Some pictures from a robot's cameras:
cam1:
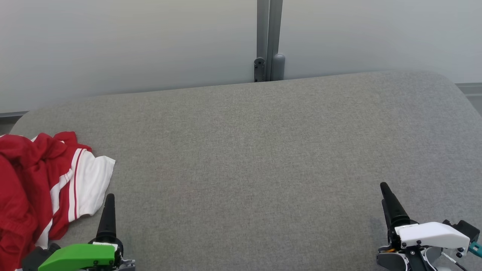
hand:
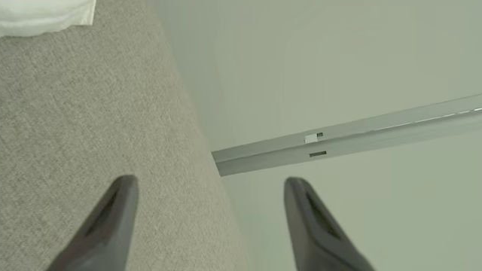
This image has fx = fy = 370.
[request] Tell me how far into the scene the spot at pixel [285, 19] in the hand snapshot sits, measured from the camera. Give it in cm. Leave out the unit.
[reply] 69.2
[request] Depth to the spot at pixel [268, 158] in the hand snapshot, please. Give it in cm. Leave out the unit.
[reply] 83.3
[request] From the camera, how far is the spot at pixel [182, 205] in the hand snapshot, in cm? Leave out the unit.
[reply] 32.3
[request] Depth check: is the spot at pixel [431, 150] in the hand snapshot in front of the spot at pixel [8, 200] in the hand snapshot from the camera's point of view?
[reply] no
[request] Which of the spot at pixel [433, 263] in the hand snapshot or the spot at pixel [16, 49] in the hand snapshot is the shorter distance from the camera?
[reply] spot at pixel [16, 49] in the hand snapshot
